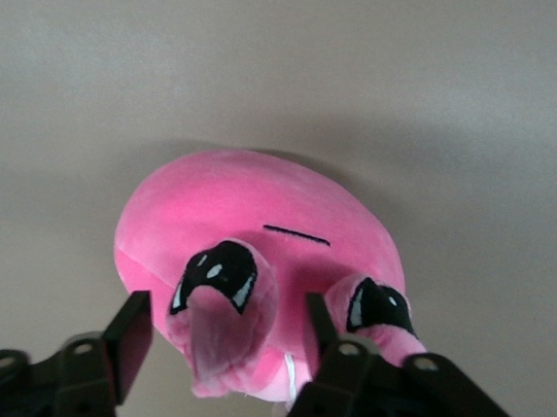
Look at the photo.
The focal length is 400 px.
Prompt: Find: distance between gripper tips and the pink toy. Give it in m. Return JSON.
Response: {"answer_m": 0.043}

